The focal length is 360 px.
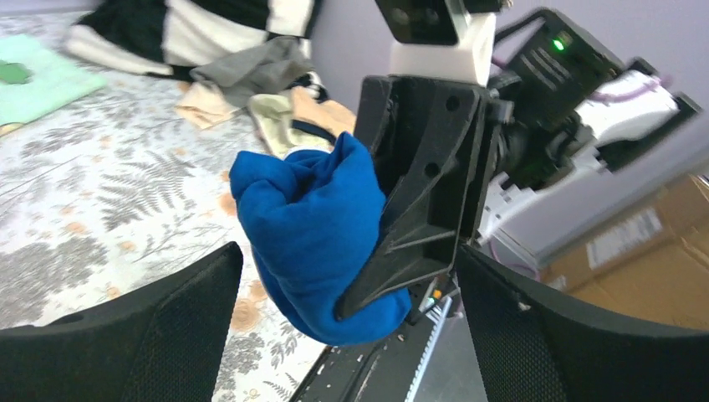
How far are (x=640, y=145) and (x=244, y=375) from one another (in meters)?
0.54

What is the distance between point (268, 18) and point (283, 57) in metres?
0.07

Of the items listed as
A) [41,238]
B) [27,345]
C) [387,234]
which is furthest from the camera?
[41,238]

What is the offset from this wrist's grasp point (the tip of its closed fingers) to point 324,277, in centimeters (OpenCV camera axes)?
(-1.0, 1.0, -0.4)

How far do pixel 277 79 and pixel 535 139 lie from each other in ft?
1.68

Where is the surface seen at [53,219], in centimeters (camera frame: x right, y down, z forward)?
(-35.0, 1.6, 41.1)

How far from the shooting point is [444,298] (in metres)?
0.62

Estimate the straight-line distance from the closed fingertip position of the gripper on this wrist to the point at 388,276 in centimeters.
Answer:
3.7

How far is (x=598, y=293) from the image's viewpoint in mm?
635

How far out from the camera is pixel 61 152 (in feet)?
1.52

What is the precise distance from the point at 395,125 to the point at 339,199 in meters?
0.09

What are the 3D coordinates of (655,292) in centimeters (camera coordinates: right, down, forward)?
(49.4, 14.5, 58.8)

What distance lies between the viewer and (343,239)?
13.7 centimetres

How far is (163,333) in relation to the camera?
8.6cm

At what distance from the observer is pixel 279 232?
125mm

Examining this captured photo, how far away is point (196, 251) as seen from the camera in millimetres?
469

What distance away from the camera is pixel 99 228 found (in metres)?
0.43

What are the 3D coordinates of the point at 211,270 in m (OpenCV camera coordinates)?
(-0.047, 0.021, 0.116)

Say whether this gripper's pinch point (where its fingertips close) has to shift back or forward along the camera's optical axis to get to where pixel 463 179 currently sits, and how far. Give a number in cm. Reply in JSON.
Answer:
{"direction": "forward", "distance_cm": 3.4}

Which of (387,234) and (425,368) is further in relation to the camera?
(425,368)

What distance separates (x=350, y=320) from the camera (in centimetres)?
16.8

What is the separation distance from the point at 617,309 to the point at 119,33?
0.99 m

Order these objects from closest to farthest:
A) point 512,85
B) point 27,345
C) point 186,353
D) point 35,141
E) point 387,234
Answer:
point 27,345, point 186,353, point 387,234, point 512,85, point 35,141

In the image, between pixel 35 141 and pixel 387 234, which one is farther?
pixel 35 141

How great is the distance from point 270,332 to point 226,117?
0.39m

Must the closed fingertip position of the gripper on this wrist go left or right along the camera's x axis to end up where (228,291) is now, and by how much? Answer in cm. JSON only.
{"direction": "left", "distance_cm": 4.5}

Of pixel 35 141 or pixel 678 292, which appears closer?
pixel 35 141
